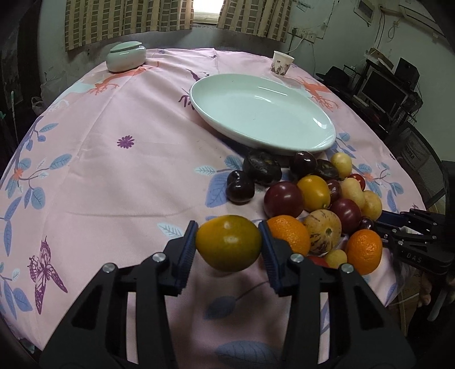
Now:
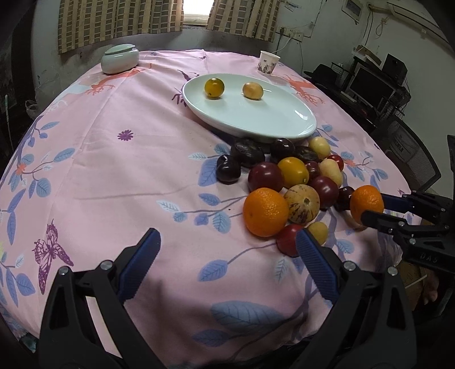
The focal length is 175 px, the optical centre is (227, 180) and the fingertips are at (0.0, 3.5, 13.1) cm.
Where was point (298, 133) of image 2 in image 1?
[316, 144]
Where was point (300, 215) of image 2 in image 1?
[319, 246]
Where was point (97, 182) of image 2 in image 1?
[93, 196]
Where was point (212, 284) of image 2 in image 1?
[219, 323]
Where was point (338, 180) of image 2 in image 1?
[360, 202]
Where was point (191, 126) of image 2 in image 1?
[198, 133]
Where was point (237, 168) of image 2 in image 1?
[251, 187]
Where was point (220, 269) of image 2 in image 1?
[228, 306]
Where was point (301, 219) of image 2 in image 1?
[320, 250]
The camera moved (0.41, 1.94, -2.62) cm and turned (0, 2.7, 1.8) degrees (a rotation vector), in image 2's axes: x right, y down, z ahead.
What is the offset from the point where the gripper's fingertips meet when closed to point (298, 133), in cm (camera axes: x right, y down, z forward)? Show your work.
Same point in image 1: (316, 144)
Lens distortion: too large to triangulate
Depth by eye: about 28.1 cm
Right of the camera: about 12.4 cm
Down from the camera: about -8.3 cm
Offset = (right, down, depth) - fingertips = (12.4, -8.3, 28.1) - (0.0, 3.5, 13.1) = (12.4, -11.8, 15.0) cm
Between the fingers? no
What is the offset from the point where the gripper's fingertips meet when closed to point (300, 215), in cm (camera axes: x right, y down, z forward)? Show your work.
Same point in image 1: (319, 246)
Lens distortion: too large to triangulate
Depth by eye: about 15.9 cm
Right of the camera: about 7.2 cm
Down from the camera: about 3.4 cm
Offset = (right, down, depth) - fingertips = (7.2, 3.4, 15.9) - (0.0, 3.5, 13.1) = (7.2, -0.1, 2.8) cm
Between the fingers? no
